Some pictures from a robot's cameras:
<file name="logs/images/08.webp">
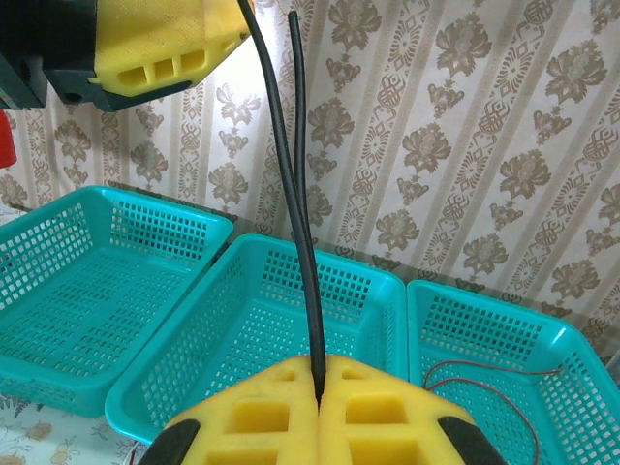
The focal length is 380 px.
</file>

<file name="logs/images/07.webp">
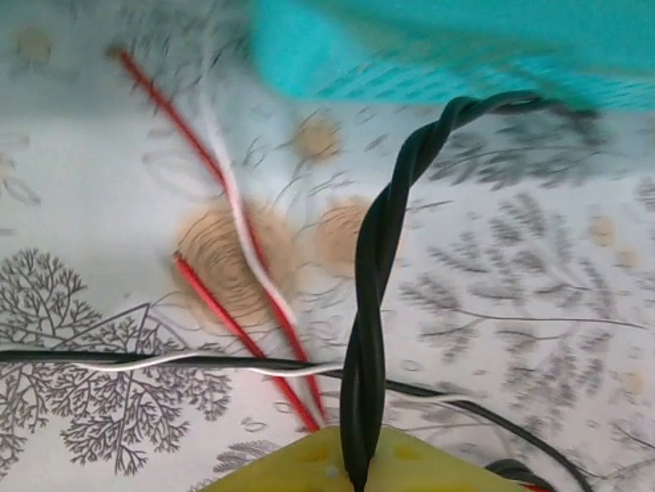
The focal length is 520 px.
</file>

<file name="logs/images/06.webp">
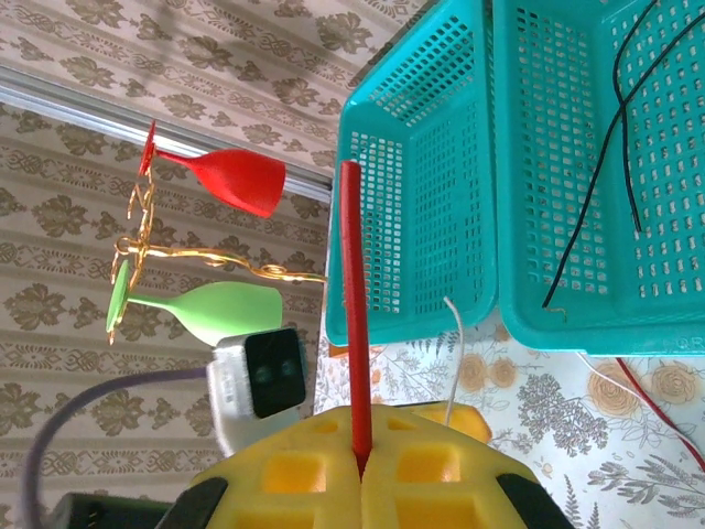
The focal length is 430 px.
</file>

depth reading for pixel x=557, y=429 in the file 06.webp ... 0.363 m
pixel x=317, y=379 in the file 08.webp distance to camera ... 0.079 m
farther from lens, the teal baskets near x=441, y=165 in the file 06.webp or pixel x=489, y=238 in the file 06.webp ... the teal baskets near x=441, y=165 in the file 06.webp
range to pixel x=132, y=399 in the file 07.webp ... 0.149 m
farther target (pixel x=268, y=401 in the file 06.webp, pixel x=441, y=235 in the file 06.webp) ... pixel x=441, y=235 in the file 06.webp
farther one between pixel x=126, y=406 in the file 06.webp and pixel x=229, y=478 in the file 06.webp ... pixel x=126, y=406 in the file 06.webp
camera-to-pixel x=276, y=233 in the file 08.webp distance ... 0.643 m
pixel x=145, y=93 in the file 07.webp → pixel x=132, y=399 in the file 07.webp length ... 0.094 m
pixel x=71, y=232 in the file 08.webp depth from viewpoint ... 0.586 m
